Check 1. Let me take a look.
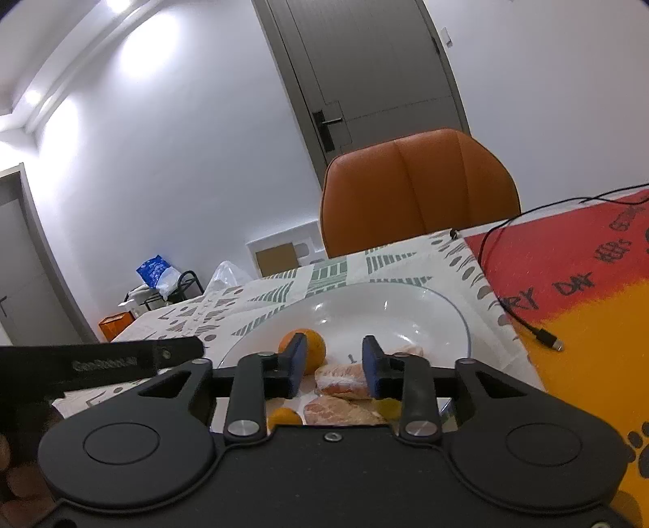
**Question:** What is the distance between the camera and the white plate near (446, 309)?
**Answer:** The distance from the camera to the white plate near (446, 309) is 23 cm.

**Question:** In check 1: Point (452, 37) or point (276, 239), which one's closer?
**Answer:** Point (276, 239) and point (452, 37) differ in depth, and the closer of them is point (452, 37).

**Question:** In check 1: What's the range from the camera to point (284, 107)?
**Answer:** From where the picture was taken, point (284, 107) is about 149 cm away.

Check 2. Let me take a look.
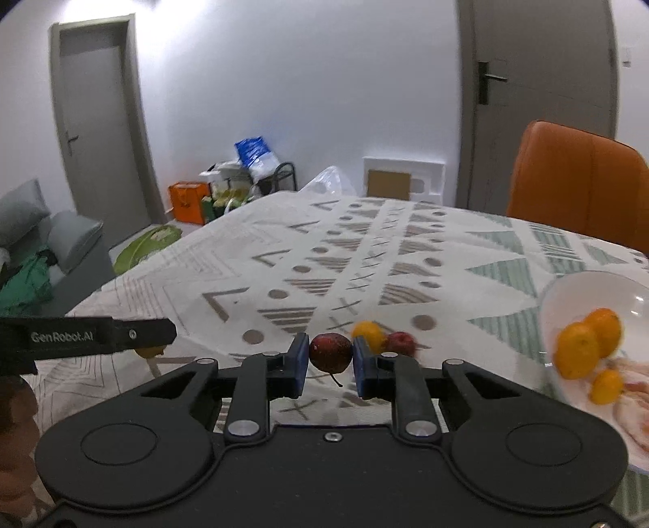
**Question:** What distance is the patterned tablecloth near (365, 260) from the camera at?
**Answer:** Relative to the camera, the patterned tablecloth near (365, 260) sits at a depth of 32 cm.

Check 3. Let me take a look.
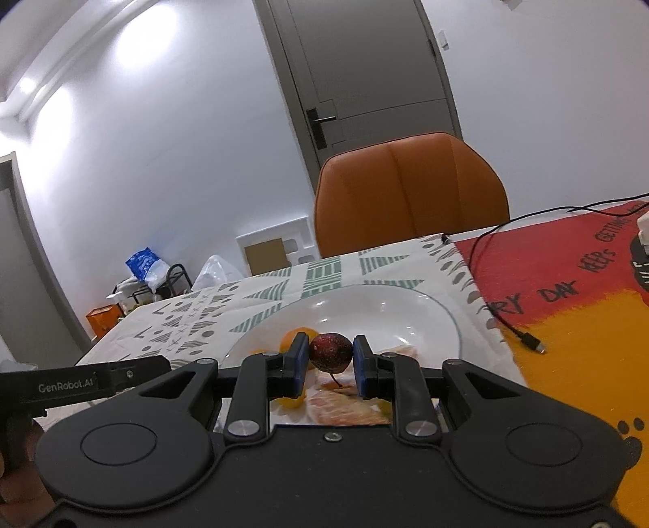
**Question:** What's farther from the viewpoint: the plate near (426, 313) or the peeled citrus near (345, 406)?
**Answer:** Measured from the camera, the farther of the plate near (426, 313) and the peeled citrus near (345, 406) is the plate.

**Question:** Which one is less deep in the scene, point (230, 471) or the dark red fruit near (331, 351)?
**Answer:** From the camera's viewpoint, the closer of point (230, 471) and the dark red fruit near (331, 351) is point (230, 471).

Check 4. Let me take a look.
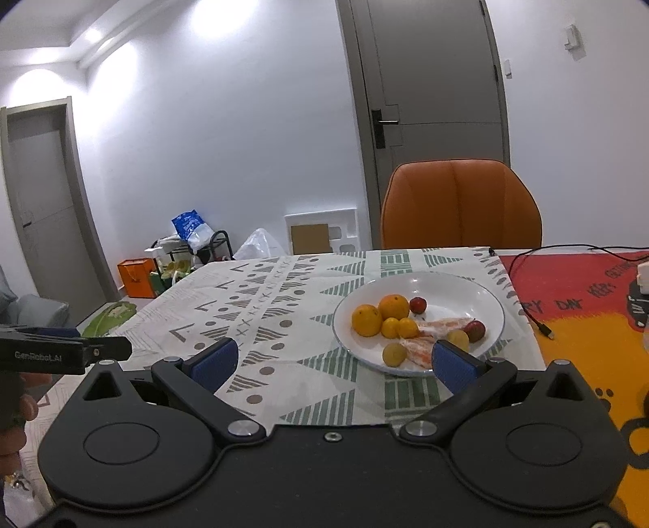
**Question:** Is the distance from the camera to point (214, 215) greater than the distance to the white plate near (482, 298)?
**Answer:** Yes

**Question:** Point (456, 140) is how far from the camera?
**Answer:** The distance between the lens and point (456, 140) is 155 cm.

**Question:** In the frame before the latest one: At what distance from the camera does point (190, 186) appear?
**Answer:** The z-distance from the camera to point (190, 186) is 170 cm.

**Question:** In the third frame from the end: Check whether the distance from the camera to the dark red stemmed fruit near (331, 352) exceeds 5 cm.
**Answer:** Yes

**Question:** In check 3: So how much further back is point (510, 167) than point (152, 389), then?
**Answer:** Taking point (152, 389) as the reference, point (510, 167) is farther away by 101 cm.

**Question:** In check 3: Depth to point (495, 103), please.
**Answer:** In camera coordinates, point (495, 103) has a depth of 99 cm.

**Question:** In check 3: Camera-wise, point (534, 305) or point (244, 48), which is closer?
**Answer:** Between point (244, 48) and point (534, 305), the nearer to the camera turns out to be point (534, 305).

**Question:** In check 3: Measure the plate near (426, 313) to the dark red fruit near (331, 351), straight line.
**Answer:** The distance from the plate near (426, 313) to the dark red fruit near (331, 351) is 16 cm.

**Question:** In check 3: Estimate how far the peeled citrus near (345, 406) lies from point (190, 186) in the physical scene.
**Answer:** Straight-line distance, point (190, 186) to the peeled citrus near (345, 406): 185 cm.

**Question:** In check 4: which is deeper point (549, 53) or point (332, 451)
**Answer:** In terms of distance to the camera, between point (549, 53) and point (332, 451) the larger belongs to point (549, 53).

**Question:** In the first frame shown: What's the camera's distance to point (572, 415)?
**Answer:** Looking through the camera, point (572, 415) is about 5 cm away.

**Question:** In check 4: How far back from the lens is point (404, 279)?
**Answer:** The distance between the lens and point (404, 279) is 44 cm.

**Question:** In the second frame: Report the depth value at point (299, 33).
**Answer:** The camera depth at point (299, 33) is 140 cm.

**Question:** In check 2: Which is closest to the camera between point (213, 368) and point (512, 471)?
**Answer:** Between point (213, 368) and point (512, 471), the lens is nearest to point (512, 471).

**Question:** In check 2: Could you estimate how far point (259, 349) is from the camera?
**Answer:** The depth of point (259, 349) is 22 cm.

